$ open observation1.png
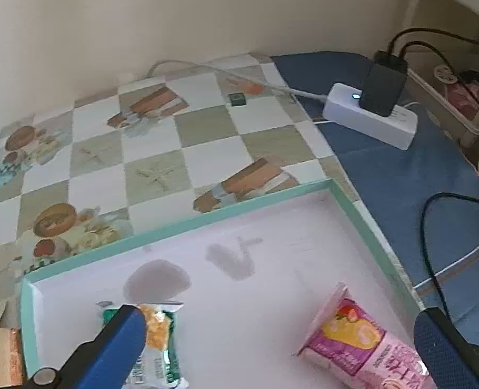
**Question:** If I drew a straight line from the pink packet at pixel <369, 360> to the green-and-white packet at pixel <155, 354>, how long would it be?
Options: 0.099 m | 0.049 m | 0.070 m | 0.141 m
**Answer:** 0.141 m

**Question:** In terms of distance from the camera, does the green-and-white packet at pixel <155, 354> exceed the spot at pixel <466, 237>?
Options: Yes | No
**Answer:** No

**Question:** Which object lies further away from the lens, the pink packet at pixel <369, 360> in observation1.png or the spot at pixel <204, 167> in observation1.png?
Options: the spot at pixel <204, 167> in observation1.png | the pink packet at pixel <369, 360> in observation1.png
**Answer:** the spot at pixel <204, 167> in observation1.png

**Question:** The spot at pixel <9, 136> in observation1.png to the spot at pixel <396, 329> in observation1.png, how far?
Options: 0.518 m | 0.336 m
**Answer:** 0.518 m

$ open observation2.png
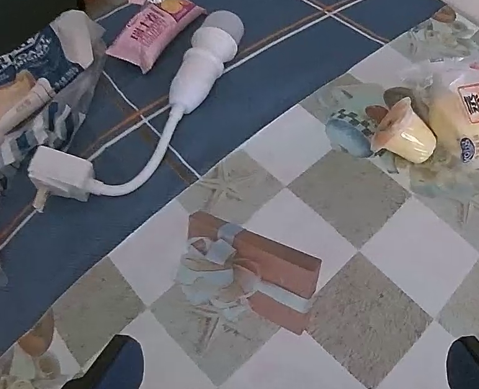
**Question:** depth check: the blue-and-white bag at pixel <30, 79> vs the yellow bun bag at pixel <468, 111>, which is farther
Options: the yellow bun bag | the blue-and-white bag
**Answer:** the blue-and-white bag

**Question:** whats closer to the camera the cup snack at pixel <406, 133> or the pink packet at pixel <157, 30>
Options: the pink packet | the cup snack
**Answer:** the cup snack

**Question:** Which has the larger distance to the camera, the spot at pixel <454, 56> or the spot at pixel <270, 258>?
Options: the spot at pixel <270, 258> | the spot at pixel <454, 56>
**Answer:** the spot at pixel <454, 56>

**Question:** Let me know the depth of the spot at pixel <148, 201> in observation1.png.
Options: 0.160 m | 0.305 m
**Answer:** 0.305 m

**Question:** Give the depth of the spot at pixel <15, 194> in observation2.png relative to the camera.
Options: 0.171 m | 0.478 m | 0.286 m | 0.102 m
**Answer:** 0.286 m

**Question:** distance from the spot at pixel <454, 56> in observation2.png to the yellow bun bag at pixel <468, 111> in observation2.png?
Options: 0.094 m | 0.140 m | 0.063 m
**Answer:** 0.140 m

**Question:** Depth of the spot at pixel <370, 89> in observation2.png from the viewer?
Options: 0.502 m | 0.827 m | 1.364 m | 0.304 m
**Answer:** 0.304 m

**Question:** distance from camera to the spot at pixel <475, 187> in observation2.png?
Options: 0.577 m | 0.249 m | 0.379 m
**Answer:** 0.249 m

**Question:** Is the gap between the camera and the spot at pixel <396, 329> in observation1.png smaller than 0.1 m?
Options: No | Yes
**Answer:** No

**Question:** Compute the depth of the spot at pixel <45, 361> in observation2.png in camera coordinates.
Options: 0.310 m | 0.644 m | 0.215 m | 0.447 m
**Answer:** 0.215 m

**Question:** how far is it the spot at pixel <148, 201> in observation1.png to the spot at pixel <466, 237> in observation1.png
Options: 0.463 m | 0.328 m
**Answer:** 0.328 m

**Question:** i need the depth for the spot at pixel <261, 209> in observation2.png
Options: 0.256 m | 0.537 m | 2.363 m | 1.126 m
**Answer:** 0.256 m

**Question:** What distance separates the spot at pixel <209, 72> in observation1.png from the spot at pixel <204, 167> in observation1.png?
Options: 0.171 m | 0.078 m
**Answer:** 0.171 m

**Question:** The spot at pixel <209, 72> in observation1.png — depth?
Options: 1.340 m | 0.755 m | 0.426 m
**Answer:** 0.426 m

